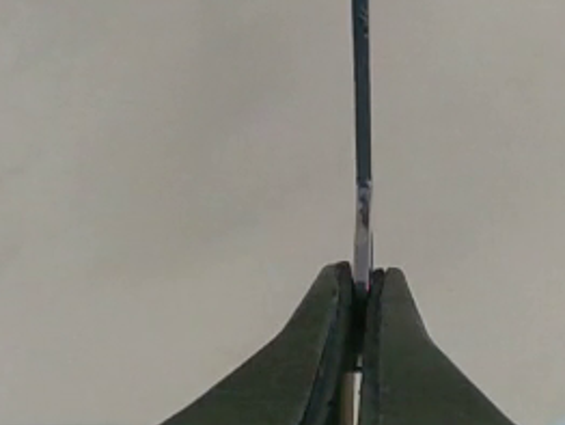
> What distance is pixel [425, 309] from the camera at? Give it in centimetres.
33.3 centimetres.
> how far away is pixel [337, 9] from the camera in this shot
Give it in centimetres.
26.4 centimetres.
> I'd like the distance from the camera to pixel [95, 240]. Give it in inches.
11.1 inches.
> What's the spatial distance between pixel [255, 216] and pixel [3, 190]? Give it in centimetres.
7.9 centimetres.
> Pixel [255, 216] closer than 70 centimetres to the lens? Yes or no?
Yes.
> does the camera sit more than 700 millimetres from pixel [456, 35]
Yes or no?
No.
